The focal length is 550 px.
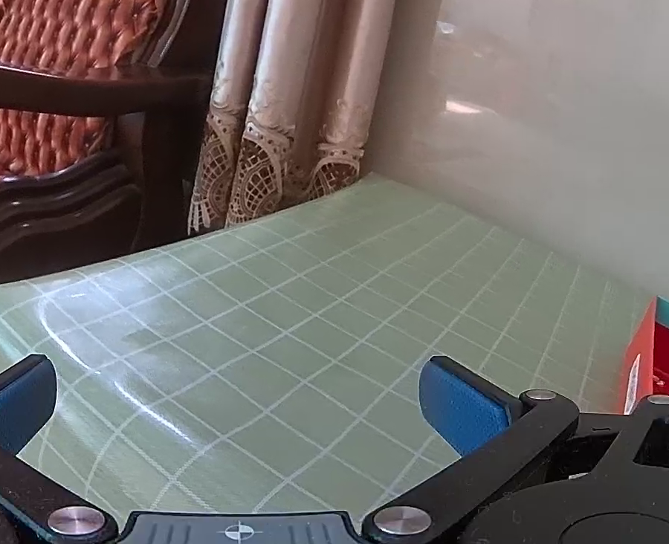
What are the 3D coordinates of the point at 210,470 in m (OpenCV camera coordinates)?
(-0.049, 0.084, 0.218)

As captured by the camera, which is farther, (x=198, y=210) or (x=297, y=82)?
(x=198, y=210)

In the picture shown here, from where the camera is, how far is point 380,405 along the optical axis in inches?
11.44

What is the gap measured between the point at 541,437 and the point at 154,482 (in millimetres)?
173

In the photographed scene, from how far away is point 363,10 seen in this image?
616 mm

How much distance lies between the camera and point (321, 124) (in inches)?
27.22

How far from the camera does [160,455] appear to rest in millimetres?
218

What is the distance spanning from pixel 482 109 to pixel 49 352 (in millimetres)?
571

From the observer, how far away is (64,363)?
0.247m

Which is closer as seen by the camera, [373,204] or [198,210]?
[373,204]

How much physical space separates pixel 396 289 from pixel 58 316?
243 mm

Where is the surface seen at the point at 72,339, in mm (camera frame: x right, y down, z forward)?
(-134, 37, 264)

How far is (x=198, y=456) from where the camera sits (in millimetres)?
223

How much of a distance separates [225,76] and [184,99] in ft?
0.258

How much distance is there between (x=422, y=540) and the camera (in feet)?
0.205

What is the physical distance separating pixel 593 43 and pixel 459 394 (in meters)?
0.594

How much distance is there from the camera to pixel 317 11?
1.977 ft

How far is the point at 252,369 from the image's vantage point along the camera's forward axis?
289 millimetres

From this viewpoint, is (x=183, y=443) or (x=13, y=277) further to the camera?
(x=13, y=277)

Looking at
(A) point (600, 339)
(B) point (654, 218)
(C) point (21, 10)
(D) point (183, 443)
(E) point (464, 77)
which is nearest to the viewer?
(D) point (183, 443)

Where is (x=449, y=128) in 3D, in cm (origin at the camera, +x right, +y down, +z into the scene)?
(15.0, -17.8, 68.1)

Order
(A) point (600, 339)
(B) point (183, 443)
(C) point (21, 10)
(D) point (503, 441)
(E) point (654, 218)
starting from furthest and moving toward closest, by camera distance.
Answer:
1. (C) point (21, 10)
2. (E) point (654, 218)
3. (A) point (600, 339)
4. (B) point (183, 443)
5. (D) point (503, 441)

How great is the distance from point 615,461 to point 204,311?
0.917ft
